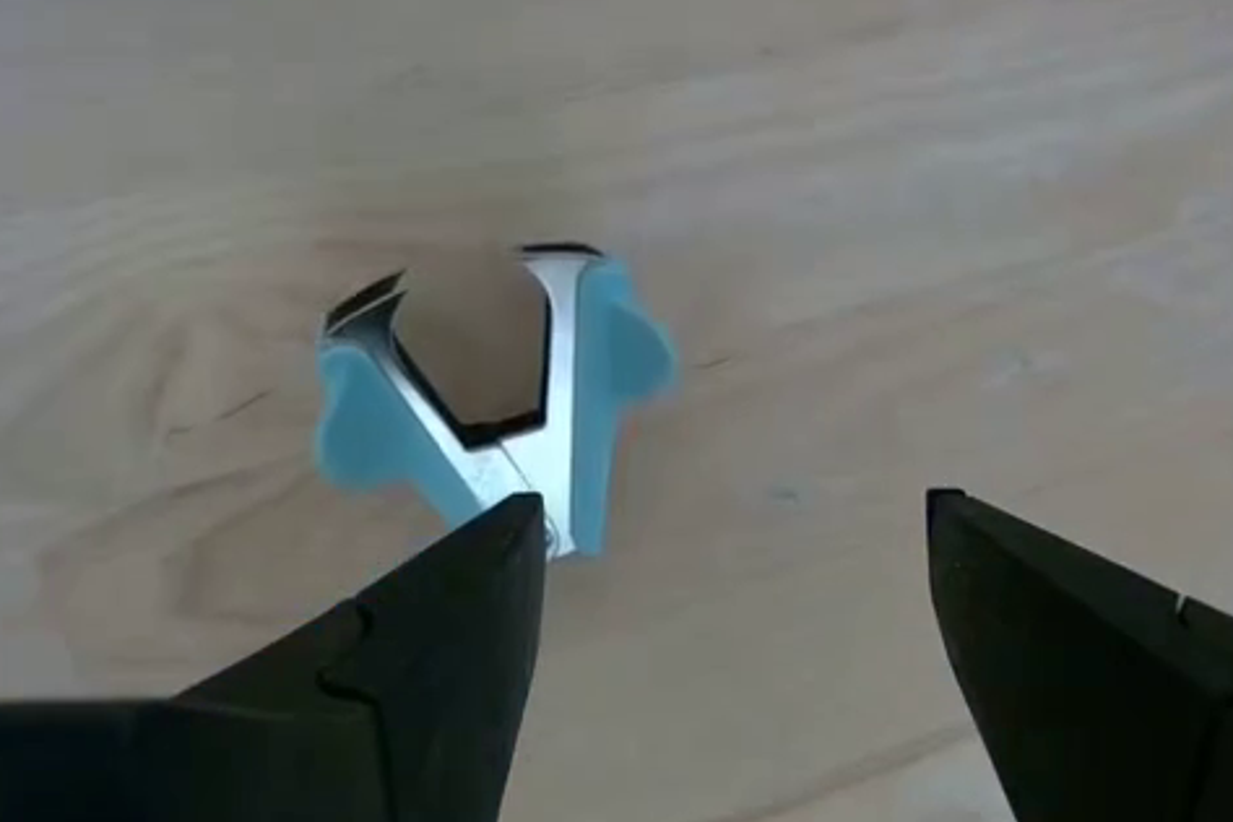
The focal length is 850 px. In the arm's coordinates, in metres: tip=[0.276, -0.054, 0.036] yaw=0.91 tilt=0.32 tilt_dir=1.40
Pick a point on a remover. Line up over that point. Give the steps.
Remover: at (560, 391)
Going straight down, the gripper lands at: (644, 432)
Error right in the image ≈ -0.018 m
Error up in the image ≈ 0.014 m
Image right, in the arm's axes = (cos(yaw), sin(yaw)) = (cos(0.91), sin(0.91)) = (0.614, 0.790)
Image up, in the arm's axes = (-sin(yaw), cos(yaw)) = (-0.790, 0.614)
Move = error right * image right + error up * image up = -0.018 * (0.614, 0.790) + 0.014 * (-0.790, 0.614) = (-0.022, -0.006) m
Goal = tip + move = (0.276, -0.054) + (-0.022, -0.006) = (0.254, -0.060) m
Length of the move = sqrt((-0.022)^2 + (-0.006)^2) = 0.023 m
Lined up before moving (within 0.02 m)? 0.023 >= 0.02, so no
